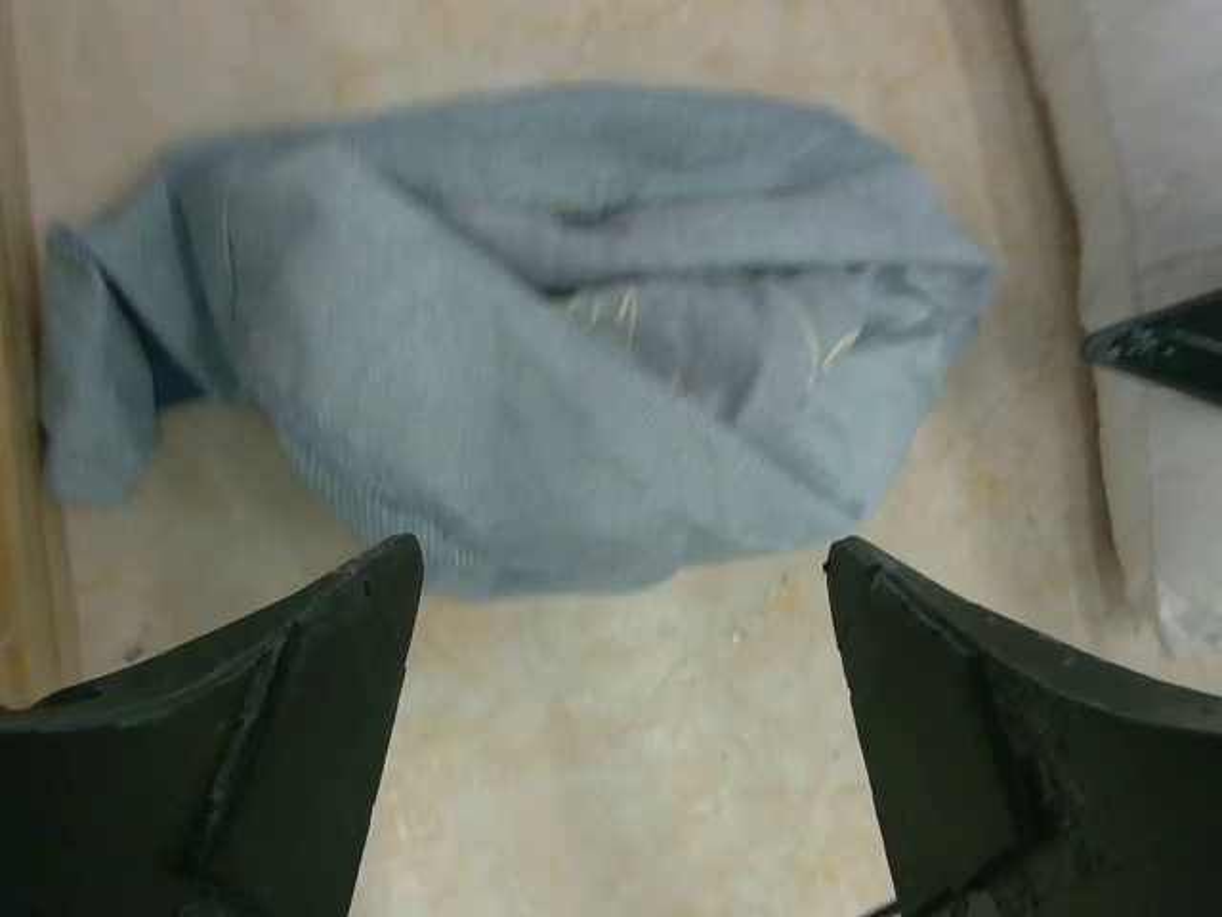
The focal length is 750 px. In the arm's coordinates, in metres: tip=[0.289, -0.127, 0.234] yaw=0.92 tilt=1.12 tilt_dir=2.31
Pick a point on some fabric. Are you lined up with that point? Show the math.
Fabric: at (579, 335)
Going straight down, the gripper lands at: (489, 588)
Offset right in the picture ≈ 0.018 m
Offset up in the picture ≈ 0.087 m
Picture right, in the arm's axes = (cos(yaw), sin(yaw)) = (cos(0.92), sin(0.92)) = (0.606, 0.796)
Picture up, in the arm's axes = (-sin(yaw), cos(yaw)) = (-0.796, 0.606)
Move = offset right × picture right + offset up × picture up = 0.018 × (0.606, 0.796) + 0.087 × (-0.796, 0.606) = (-0.058, 0.067) m
Goal = tip + move = (0.289, -0.127) + (-0.058, 0.067) = (0.231, -0.060) m
Length of the move = √((-0.058)² + 0.067²) = 0.089 m
Lined up (within 0.02 m)? 0.089 ≥ 0.02, so no
